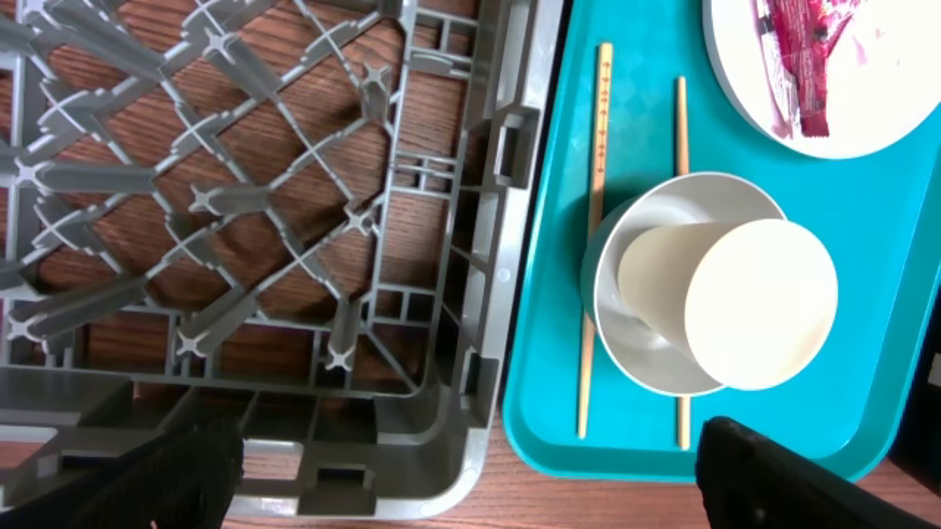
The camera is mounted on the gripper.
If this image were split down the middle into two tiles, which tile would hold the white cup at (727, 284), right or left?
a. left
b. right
b
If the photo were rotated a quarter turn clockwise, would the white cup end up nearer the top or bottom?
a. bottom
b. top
a
